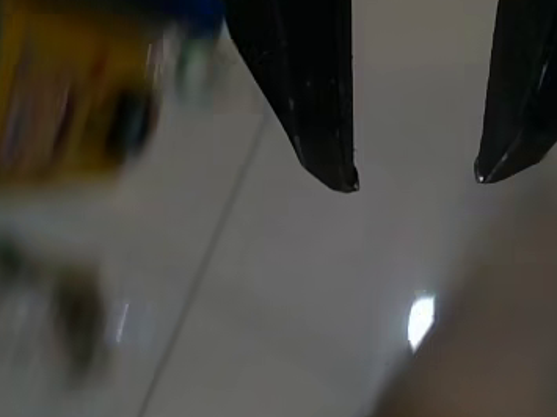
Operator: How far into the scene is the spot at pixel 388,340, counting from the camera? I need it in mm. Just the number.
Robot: 690
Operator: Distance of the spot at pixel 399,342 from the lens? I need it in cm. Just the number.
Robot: 68.6
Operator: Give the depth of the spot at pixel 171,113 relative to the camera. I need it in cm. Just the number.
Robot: 78.3
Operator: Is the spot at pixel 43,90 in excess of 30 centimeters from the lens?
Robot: yes
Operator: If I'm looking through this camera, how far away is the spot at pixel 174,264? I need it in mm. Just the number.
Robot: 804
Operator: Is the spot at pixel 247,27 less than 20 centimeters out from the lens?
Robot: yes
